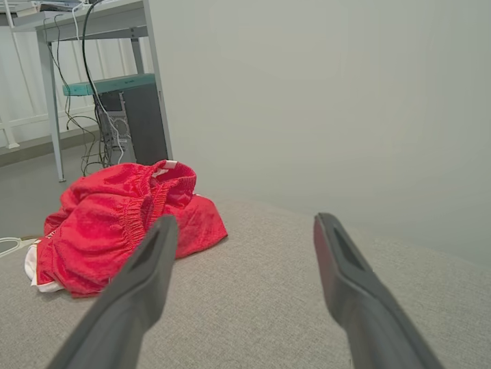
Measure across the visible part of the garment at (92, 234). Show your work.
Physical span ≈ 22.2 cm
Opposite edges: (24, 263), (194, 192)
Span in the image = √((194 - 24)² + (263 - 192)²) = 184 px
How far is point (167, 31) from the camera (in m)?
0.88
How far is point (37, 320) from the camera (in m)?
0.33
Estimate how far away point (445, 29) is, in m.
0.51
